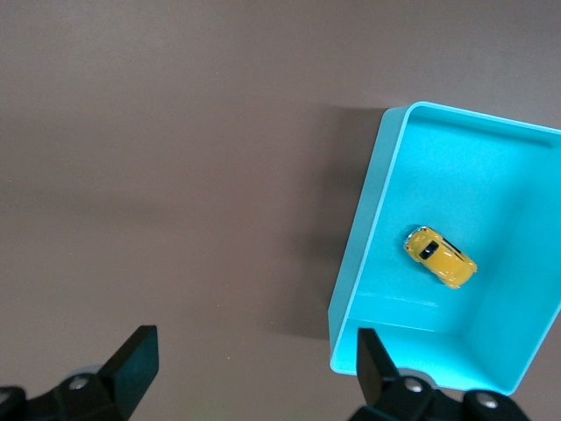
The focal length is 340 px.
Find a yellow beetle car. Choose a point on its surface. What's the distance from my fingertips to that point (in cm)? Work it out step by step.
Where the fingertips would meet: pixel (260, 335), depth ≈ 16.4 cm
Yellow beetle car: pixel (429, 249), depth ≈ 43.1 cm
Ahead = object depth − fingertip depth = 43.1 − 16.4 = 26.7 cm
Right of the fingertips ≈ 19.8 cm
Down from the fingertips ≈ -1.2 cm
Straight-line distance = √(ahead² + right² + down²) = √(26.7² + 19.8² + (-1.2)²) = 33.3 cm
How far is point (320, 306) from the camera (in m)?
0.489
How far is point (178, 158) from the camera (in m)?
0.419
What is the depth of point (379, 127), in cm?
40.5
